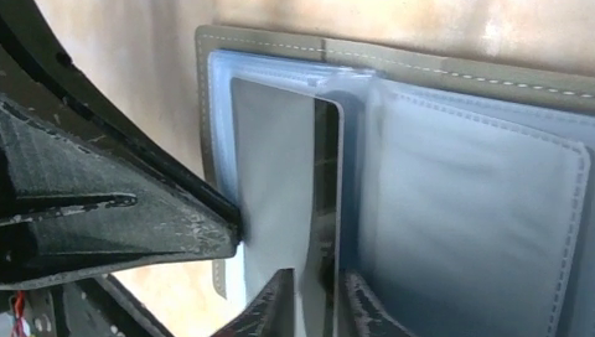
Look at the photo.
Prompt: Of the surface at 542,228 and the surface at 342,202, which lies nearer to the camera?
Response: The surface at 542,228

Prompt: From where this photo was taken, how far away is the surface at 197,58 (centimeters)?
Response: 19.9 centimetres

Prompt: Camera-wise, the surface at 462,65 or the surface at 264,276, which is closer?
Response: The surface at 462,65

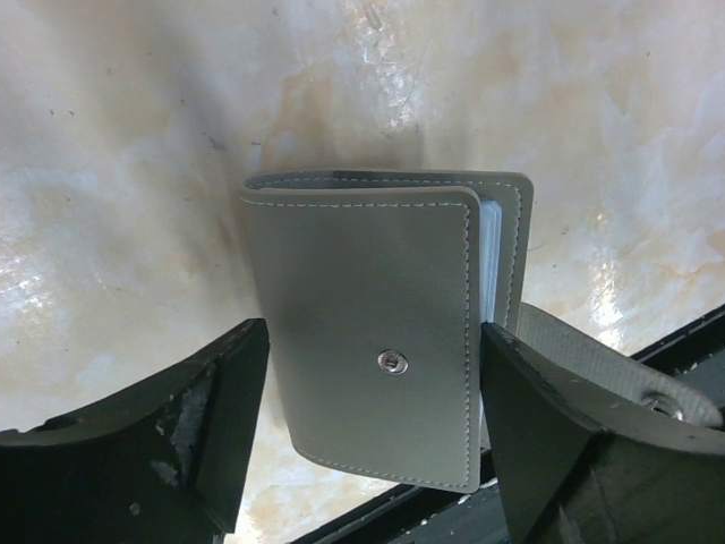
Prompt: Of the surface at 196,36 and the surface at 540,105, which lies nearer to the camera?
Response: The surface at 196,36

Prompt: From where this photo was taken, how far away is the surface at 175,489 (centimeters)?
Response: 8.2 centimetres

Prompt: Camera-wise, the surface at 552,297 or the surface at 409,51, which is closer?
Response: The surface at 409,51

